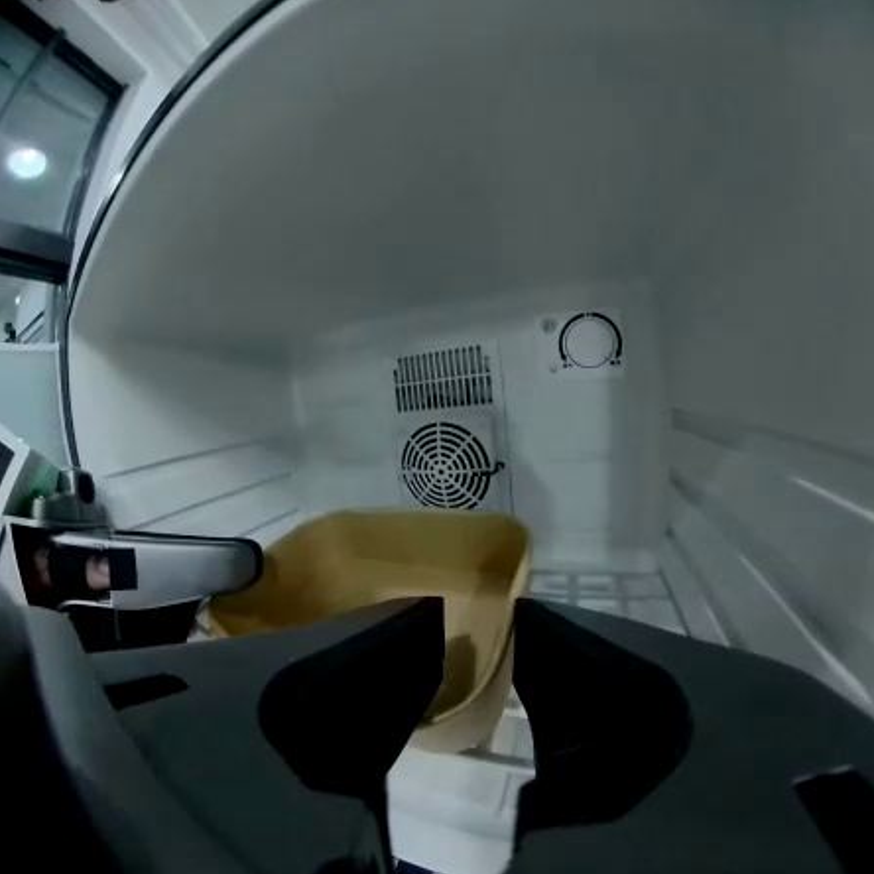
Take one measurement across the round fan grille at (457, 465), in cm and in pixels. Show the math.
Physical size ≈ 8.1 cm
Edge pixels: (401, 462), (492, 467)
Size in the image = sqrt((492 - 401)^2 + (467 - 462)^2) = 91 px
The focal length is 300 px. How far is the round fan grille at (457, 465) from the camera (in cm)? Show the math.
Depth = focal length * physical size / size in the image = 300 * 8.1 / 91 = 26.7 cm
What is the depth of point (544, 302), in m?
0.203
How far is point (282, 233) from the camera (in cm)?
10.4
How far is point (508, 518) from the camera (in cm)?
14.9
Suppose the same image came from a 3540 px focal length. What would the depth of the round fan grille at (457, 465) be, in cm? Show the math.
Depth = focal length * physical size / size in the image = 3540 * 8.1 / 91 = 315.1 cm
